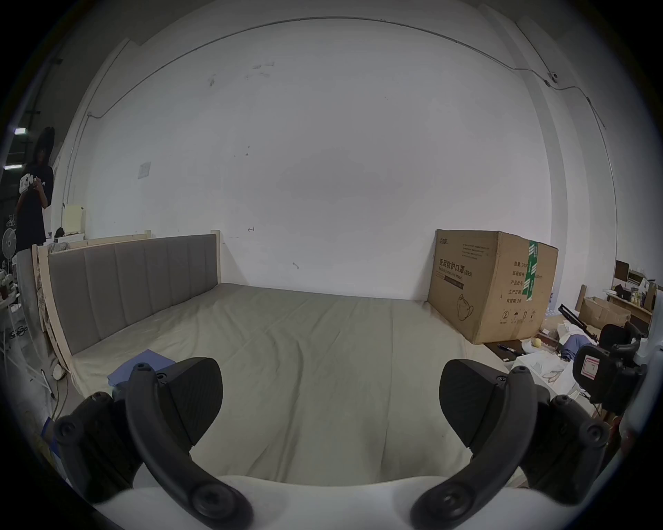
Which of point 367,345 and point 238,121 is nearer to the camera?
point 367,345

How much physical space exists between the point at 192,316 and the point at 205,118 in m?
1.574

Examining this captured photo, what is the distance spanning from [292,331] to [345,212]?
798mm

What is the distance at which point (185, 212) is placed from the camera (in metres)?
1.256

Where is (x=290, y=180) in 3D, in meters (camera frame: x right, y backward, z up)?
(-0.270, -1.193, 0.559)

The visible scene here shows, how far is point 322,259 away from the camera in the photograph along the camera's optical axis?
1271mm

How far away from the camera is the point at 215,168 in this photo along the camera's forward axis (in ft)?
3.908

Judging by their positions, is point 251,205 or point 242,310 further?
point 251,205

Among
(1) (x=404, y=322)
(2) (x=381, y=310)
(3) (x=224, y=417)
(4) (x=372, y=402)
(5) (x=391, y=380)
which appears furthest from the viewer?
(2) (x=381, y=310)

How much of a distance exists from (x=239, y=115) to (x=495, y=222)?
2139mm

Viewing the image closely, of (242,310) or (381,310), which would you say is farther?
(381,310)

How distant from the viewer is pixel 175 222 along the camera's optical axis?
1.271 meters

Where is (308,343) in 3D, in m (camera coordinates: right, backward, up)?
(-0.085, -0.675, -0.282)

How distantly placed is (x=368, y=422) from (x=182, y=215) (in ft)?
5.768

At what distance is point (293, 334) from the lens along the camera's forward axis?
72.4 centimetres

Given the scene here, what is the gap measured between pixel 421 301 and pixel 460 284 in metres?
0.388

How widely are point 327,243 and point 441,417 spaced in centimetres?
109.3

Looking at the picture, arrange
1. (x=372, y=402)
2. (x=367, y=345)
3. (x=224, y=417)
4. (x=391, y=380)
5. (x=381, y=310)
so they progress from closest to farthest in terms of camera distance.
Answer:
1. (x=224, y=417)
2. (x=372, y=402)
3. (x=391, y=380)
4. (x=367, y=345)
5. (x=381, y=310)

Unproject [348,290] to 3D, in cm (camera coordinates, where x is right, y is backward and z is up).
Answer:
(11.2, -129.2, -16.1)

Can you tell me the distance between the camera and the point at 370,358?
1.987 feet

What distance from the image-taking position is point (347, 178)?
1.172m

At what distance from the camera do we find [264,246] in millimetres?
1278

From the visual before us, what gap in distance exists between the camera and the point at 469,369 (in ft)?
0.206
